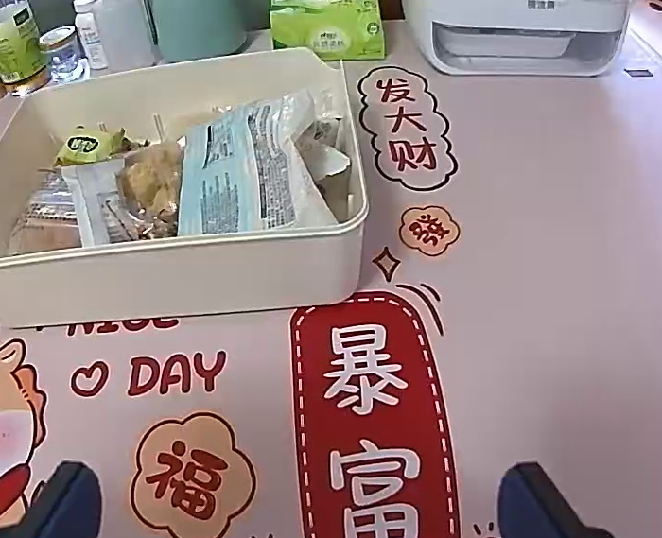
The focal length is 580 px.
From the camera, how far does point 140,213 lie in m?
0.446

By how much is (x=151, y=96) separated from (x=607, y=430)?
0.489 metres

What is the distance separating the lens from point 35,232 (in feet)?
1.438

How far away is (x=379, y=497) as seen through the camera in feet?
1.064

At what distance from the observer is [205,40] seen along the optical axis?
65.8 centimetres

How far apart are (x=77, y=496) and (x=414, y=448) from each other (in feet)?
0.898

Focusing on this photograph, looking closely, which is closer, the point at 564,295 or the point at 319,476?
the point at 319,476

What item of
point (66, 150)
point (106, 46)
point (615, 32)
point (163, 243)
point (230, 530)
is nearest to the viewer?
point (230, 530)

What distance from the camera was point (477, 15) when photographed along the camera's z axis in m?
0.554

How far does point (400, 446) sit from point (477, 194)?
24.6 centimetres

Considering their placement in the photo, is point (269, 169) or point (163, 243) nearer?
point (163, 243)

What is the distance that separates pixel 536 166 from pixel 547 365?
8.69 inches

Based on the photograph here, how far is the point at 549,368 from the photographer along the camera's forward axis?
376 millimetres

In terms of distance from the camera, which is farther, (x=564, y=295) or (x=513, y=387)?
(x=564, y=295)

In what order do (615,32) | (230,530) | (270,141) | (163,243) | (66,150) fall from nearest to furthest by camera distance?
(230,530) < (163,243) < (270,141) < (66,150) < (615,32)

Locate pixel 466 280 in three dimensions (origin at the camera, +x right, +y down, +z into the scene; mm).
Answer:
(103, 8, 432)

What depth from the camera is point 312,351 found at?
15.62 inches

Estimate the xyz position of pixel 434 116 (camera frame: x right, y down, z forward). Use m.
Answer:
(0.107, -0.157, 0.577)

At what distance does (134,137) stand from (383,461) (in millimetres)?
408

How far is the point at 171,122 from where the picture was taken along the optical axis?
55.2cm

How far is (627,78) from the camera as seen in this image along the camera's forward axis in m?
0.635

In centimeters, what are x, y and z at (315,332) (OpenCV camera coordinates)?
(-1.1, 4.5, 40.6)

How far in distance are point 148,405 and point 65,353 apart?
0.292ft
